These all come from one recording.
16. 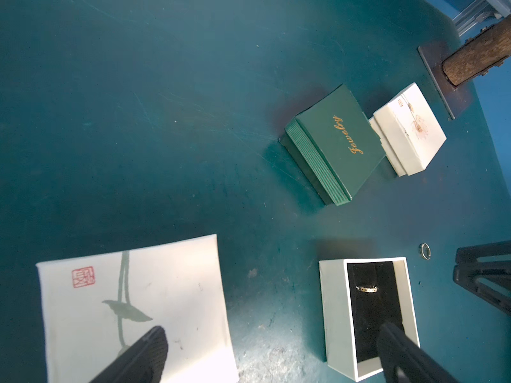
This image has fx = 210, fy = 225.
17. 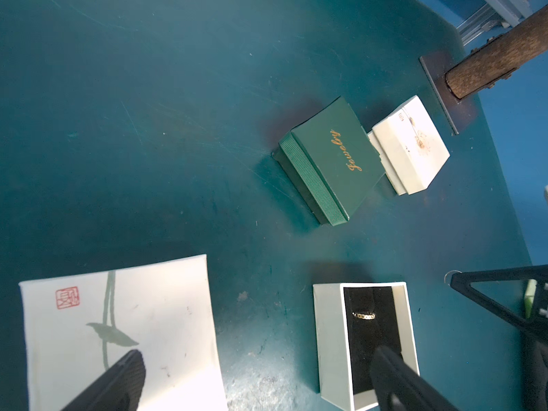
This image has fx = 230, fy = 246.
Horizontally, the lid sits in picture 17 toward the left.
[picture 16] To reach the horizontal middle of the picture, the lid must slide right.
